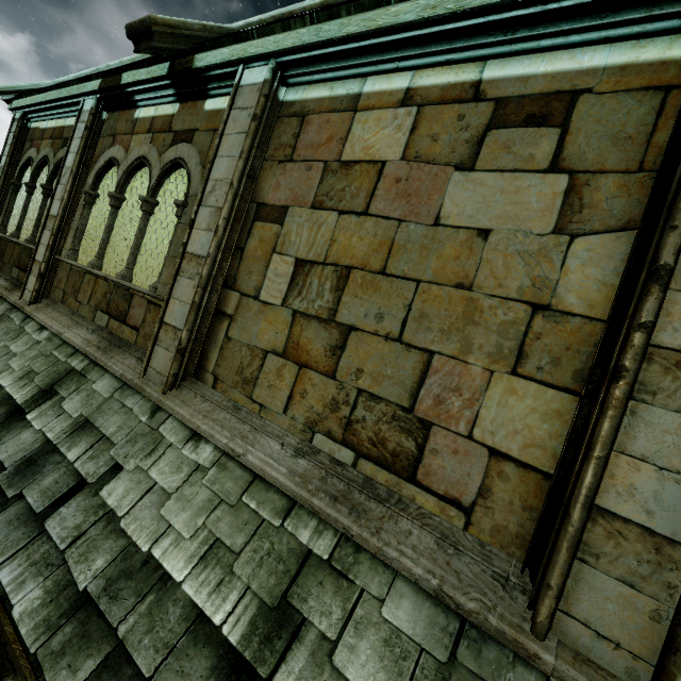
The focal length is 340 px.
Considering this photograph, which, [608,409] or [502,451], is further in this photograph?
[502,451]

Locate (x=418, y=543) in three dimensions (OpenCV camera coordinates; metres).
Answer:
(0.53, 1.38, 2.32)

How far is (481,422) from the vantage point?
234 centimetres

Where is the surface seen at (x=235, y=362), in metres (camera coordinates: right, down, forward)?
(-1.10, 0.23, 3.57)

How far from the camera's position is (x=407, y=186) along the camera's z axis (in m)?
2.90

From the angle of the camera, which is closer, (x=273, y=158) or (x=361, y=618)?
(x=361, y=618)

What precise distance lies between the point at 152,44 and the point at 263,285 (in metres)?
3.41

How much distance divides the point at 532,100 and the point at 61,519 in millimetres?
5039

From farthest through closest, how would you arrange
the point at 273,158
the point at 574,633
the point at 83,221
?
the point at 83,221, the point at 273,158, the point at 574,633

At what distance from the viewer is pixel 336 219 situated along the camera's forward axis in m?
3.21

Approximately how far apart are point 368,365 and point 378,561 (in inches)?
54.2

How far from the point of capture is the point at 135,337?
4547 mm

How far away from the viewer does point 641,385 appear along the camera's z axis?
184 cm

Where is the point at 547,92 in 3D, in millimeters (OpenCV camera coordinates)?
(1491, -1790, 2453)

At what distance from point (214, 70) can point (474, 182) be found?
376 centimetres

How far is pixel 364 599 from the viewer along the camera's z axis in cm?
215

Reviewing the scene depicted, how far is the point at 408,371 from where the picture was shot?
2.65 meters

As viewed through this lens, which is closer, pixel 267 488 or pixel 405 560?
pixel 405 560

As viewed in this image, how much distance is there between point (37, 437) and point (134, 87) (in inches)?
206

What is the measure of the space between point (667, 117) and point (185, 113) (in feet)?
17.3

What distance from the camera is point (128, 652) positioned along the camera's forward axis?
2166 mm

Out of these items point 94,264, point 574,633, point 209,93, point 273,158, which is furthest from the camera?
point 94,264

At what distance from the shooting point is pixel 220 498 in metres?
2.81
